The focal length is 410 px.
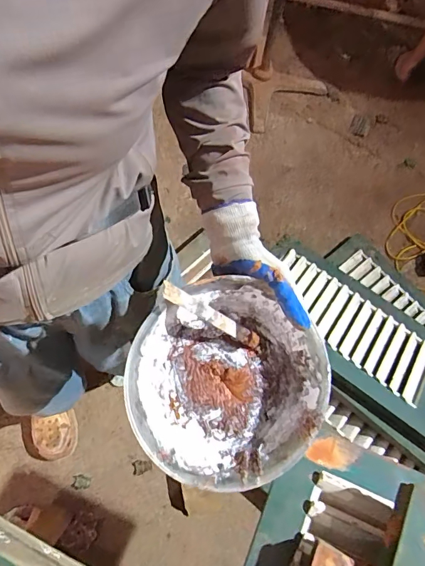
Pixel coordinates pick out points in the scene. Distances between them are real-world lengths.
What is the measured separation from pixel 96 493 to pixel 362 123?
1.609m

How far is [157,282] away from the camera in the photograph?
584mm

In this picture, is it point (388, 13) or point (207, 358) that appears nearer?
point (207, 358)

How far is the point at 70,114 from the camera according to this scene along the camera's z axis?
9.05 inches

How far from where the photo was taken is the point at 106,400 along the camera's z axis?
1.236 metres

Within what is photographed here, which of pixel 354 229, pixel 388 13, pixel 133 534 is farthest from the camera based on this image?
pixel 388 13

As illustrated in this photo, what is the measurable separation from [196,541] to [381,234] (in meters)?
1.164

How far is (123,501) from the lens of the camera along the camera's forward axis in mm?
1142

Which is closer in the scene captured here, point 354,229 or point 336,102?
point 354,229

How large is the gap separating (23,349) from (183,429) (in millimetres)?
244

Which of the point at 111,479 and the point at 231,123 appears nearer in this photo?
the point at 231,123

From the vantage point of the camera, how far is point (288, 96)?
1698 millimetres

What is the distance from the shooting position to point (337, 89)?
1.702 m

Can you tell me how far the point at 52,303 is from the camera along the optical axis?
0.437 metres

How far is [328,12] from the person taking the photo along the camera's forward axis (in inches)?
74.68

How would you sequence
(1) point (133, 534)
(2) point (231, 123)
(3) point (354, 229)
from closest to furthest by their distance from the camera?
(2) point (231, 123) → (1) point (133, 534) → (3) point (354, 229)

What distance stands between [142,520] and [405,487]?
86.6cm

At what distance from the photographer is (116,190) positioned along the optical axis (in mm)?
380

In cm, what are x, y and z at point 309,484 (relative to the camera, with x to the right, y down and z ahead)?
(13.4, 27.9, 56.6)

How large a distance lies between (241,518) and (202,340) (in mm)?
891

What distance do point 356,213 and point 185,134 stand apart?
1196 mm

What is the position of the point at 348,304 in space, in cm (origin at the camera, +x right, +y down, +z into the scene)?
(42.0, 6.7, 125.6)

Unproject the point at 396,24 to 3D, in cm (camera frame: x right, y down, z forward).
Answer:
(80.1, -112.8, 177.7)
